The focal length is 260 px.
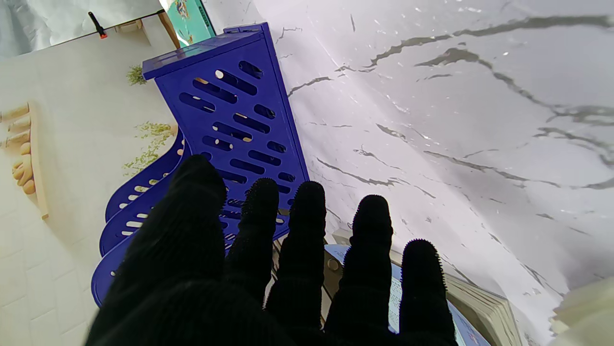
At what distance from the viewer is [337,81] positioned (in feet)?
0.65

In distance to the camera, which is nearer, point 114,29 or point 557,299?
point 557,299

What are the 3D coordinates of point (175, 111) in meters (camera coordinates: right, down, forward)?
(-0.119, -0.069, 0.257)

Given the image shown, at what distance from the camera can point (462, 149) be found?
13.1 centimetres

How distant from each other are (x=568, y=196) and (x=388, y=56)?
103 millimetres

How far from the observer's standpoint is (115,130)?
30.42 inches

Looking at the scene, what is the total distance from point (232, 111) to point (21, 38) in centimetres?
270.0

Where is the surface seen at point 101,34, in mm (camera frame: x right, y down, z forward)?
(-754, -570, 1003)

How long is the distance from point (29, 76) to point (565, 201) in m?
1.34

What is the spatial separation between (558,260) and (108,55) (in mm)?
1255

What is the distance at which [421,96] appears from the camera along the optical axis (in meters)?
0.14

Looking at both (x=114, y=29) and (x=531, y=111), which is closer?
(x=531, y=111)

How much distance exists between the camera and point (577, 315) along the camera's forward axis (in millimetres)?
96

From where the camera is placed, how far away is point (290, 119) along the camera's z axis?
31.3 cm

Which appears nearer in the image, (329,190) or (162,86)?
(162,86)

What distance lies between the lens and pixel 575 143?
90 millimetres

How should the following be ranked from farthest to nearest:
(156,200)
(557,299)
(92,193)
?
(92,193), (156,200), (557,299)

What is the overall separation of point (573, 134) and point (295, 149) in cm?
26.6

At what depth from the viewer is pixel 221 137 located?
0.29 m

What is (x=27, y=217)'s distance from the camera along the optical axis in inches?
24.64

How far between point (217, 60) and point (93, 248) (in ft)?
1.89

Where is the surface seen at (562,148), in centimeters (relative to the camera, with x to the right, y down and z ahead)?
(9.7, -1.2, 9.4)

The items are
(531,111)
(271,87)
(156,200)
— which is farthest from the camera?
(156,200)
